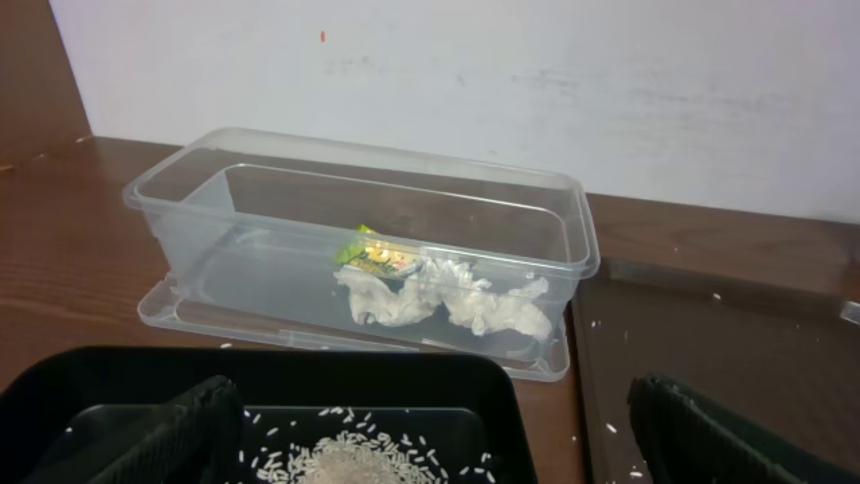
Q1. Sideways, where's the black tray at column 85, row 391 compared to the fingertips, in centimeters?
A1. 21 cm left

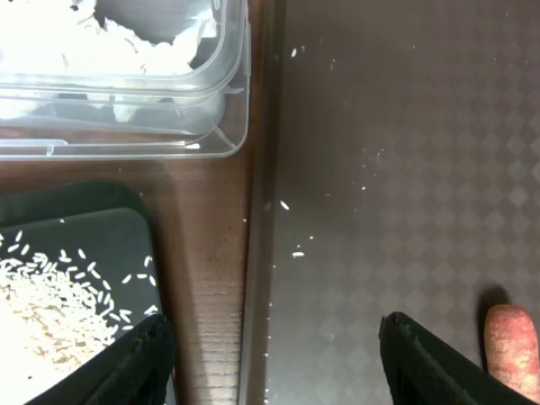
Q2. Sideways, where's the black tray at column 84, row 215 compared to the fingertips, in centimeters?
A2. 11 cm left

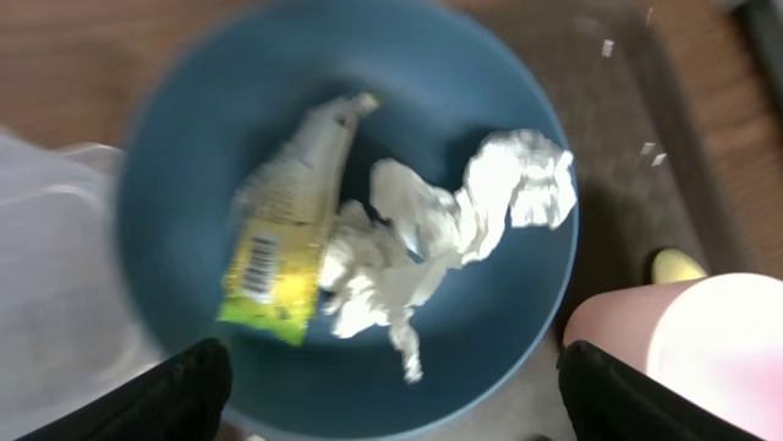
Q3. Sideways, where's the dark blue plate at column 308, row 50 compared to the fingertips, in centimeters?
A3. 5 cm left

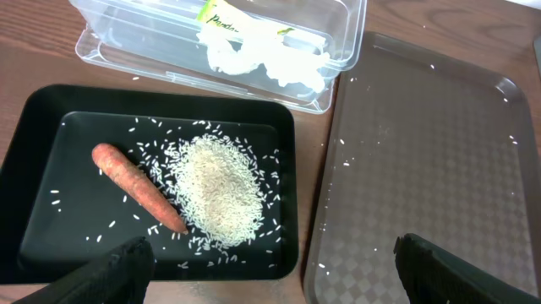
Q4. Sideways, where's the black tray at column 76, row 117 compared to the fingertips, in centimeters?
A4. 22 cm left

